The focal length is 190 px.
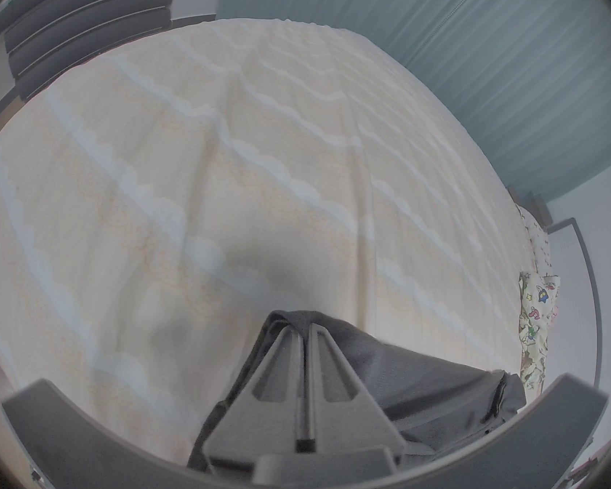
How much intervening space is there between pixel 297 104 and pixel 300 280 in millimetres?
182

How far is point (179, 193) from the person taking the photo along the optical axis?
0.098 meters

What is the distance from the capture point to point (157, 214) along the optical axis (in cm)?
9.0

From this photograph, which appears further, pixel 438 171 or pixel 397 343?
pixel 438 171

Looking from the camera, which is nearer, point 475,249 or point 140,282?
point 140,282

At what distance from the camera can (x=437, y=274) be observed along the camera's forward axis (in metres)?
0.179

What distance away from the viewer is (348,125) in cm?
19.0

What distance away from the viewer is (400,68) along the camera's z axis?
0.578 metres

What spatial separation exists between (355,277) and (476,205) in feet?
1.291

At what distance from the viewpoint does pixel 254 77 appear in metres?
0.162

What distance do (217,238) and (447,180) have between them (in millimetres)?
360

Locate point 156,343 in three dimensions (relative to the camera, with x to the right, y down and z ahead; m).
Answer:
(-0.073, 0.050, 0.073)

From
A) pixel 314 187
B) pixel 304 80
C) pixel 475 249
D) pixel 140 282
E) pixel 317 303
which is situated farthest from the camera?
pixel 475 249

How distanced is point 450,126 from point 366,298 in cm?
78.7

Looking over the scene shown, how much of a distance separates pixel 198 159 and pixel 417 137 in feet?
1.149

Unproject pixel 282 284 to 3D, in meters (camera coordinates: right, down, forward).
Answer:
(-0.013, 0.024, 0.110)

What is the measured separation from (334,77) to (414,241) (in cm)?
26.9

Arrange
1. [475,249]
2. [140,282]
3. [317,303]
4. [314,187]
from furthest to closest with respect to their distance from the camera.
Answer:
1. [475,249]
2. [314,187]
3. [317,303]
4. [140,282]

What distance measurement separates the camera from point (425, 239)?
0.186m

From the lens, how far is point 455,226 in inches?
9.11

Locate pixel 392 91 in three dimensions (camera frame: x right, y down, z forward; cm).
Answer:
(20.3, -35.0, 33.0)

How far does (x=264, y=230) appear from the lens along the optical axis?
0.115 metres

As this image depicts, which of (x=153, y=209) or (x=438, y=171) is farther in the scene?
(x=438, y=171)
